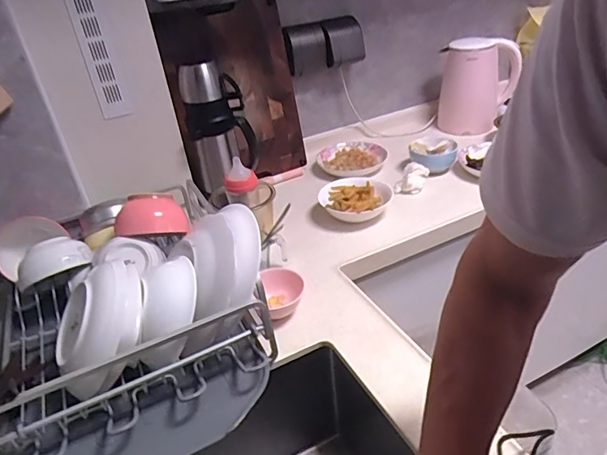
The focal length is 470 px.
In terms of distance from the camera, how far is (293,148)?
1171mm

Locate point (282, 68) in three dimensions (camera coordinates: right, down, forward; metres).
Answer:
(-0.050, -0.383, 1.131)

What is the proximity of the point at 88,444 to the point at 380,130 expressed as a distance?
1072mm

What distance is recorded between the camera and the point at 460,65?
3.987ft

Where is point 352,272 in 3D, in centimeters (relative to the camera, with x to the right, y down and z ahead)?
(9.0, 8.3, 86.0)

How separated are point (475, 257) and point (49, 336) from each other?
618 mm

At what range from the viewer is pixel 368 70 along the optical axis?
1259 millimetres

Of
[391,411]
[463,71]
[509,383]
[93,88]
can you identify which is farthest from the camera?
[463,71]

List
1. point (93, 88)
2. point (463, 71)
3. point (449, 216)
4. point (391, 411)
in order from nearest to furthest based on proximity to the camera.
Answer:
point (391, 411), point (93, 88), point (449, 216), point (463, 71)

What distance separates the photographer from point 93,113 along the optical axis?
32.93 inches

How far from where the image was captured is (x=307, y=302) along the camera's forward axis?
2.517ft

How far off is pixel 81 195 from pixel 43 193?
64mm

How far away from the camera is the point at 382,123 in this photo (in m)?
1.359

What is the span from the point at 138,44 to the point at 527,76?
0.663 meters

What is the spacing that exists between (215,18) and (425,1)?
588 millimetres

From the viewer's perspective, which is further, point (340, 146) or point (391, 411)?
point (340, 146)

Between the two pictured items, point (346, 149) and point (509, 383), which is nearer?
point (509, 383)

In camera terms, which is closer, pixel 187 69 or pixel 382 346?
pixel 382 346

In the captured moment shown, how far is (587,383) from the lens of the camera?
5.090 feet

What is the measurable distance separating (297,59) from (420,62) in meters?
0.406

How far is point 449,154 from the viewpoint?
42.81 inches

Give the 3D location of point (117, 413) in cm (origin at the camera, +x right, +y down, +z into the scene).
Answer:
(-23.2, 23.1, 58.2)

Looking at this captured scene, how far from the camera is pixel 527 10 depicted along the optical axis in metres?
1.411
